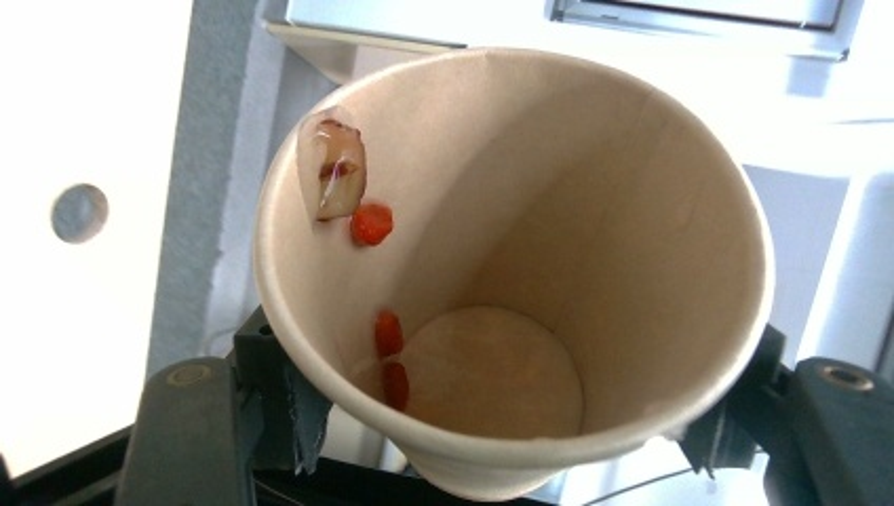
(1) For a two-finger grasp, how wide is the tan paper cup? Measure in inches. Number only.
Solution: 2.9
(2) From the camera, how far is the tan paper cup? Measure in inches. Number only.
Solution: 5.5
